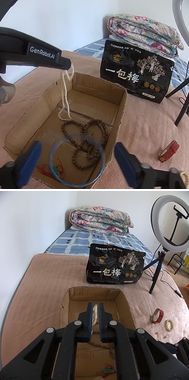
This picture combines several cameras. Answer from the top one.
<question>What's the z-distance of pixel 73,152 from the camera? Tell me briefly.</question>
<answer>Approximately 19.9 cm.</answer>
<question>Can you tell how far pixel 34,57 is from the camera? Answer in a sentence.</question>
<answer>Its depth is about 6.4 cm.</answer>
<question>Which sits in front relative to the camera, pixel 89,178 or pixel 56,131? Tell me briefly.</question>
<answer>Should be pixel 89,178.</answer>
